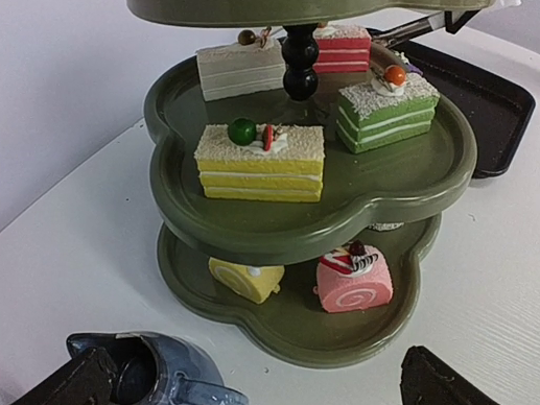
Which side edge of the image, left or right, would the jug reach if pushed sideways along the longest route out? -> right
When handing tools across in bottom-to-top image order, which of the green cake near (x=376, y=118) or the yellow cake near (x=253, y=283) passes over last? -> the green cake
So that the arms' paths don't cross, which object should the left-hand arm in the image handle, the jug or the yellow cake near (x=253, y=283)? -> the jug
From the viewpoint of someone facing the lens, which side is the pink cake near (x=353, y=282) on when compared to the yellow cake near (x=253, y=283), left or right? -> left
